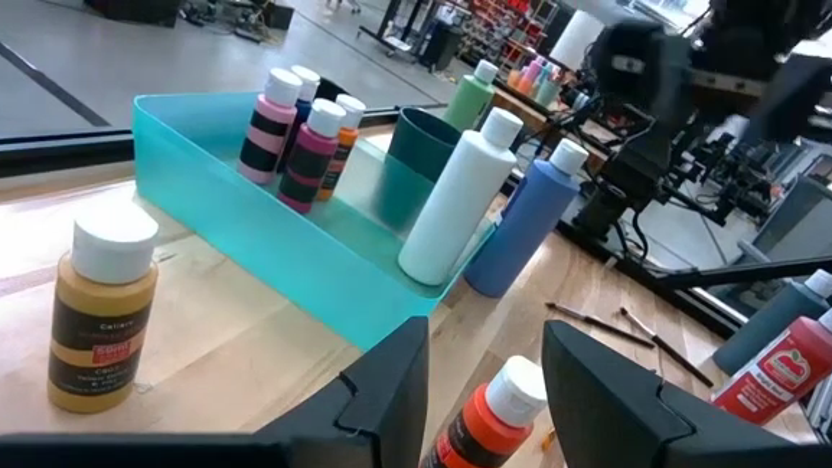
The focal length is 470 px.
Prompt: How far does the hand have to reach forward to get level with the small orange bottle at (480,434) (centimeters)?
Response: 9.1 cm

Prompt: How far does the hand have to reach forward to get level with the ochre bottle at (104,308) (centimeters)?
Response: 7.4 cm

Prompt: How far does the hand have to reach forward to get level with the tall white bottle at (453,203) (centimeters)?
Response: 28.9 cm

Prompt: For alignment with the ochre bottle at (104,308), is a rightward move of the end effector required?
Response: no

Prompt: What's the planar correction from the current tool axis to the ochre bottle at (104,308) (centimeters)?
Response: left by 14.8 cm; down by 2.7 cm

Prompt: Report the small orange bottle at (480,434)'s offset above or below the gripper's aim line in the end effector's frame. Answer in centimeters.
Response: down by 10.2 cm

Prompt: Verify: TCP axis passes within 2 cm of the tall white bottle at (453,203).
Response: no

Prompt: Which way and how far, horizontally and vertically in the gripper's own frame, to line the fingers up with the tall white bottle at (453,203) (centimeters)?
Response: left by 0.2 cm; down by 3.1 cm

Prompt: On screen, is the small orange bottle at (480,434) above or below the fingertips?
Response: below

